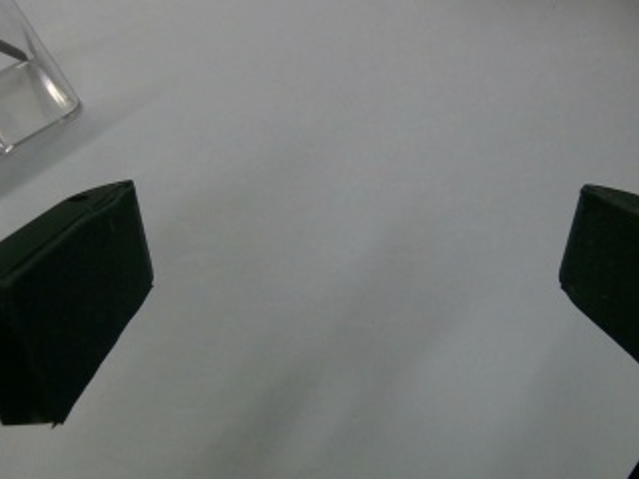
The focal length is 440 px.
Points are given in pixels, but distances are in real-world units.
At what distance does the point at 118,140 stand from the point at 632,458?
0.25 m

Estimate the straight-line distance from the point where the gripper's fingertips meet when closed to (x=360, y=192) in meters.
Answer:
0.09

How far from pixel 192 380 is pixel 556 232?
0.16 m

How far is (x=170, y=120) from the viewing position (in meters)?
0.22

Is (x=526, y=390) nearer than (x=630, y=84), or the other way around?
(x=526, y=390)

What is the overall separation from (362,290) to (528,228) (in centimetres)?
8.0

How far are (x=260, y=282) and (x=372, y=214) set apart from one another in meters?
0.06

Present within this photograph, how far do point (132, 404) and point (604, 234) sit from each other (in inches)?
6.15

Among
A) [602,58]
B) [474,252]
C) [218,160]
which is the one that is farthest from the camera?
[602,58]

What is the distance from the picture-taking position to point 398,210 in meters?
0.20

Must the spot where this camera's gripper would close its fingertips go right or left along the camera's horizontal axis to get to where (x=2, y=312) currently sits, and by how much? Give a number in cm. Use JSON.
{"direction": "left", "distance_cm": 4.8}

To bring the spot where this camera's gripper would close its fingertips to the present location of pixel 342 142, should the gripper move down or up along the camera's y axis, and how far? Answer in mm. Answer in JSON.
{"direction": "up", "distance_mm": 43}

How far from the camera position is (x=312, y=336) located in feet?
0.55

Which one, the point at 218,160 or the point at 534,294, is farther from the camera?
the point at 218,160

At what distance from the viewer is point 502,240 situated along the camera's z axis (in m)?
0.19

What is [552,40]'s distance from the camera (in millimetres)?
245

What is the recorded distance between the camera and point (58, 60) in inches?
9.71

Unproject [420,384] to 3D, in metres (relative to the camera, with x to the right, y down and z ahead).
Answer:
(0.037, 0.054, 0.159)

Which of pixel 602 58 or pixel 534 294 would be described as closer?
pixel 534 294

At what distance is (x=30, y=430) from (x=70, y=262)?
12.5 cm

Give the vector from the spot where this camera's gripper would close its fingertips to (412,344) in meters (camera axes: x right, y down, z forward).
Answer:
(0.028, 0.045, 0.059)

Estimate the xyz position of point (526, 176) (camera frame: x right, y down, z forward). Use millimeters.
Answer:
(98, -30, 201)

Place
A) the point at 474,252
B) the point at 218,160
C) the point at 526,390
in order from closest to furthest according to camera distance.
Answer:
the point at 526,390, the point at 474,252, the point at 218,160

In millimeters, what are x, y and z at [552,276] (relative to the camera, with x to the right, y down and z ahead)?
(97, 15, 177)

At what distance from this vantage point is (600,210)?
0.08 metres

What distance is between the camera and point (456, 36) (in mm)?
249

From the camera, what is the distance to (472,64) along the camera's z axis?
0.24 m
